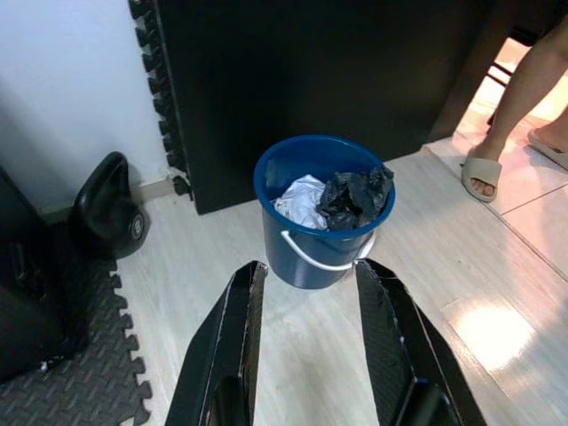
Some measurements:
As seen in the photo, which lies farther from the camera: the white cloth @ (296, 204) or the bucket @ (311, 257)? the white cloth
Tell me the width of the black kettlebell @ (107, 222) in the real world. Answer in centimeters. 15.6 centimeters
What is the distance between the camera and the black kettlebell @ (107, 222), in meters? 0.820 meters
